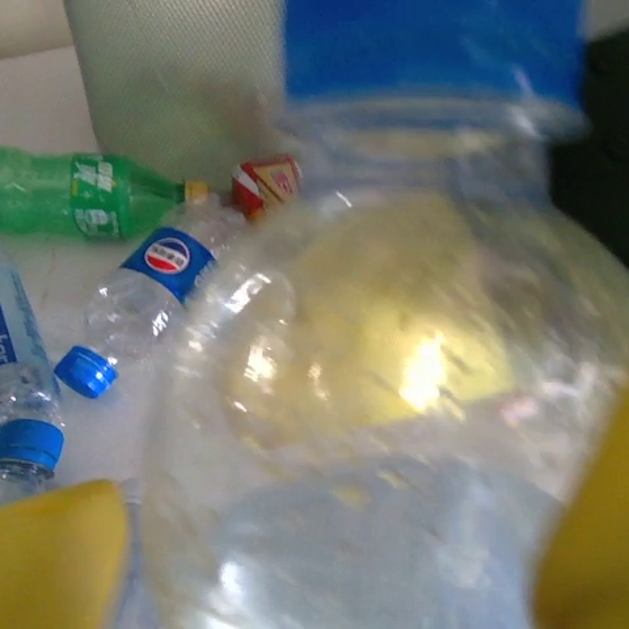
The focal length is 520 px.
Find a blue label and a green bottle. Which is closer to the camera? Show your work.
Blue label: at (172, 258), depth ≈ 32.2 cm
Green bottle: at (108, 197), depth ≈ 35.7 cm
Depths: 32.2 < 35.7
Closer: blue label
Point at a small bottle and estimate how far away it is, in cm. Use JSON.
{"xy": [134, 307], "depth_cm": 30.5}
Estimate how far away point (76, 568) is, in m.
0.085
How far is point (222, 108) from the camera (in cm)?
37.7
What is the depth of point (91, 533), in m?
0.090
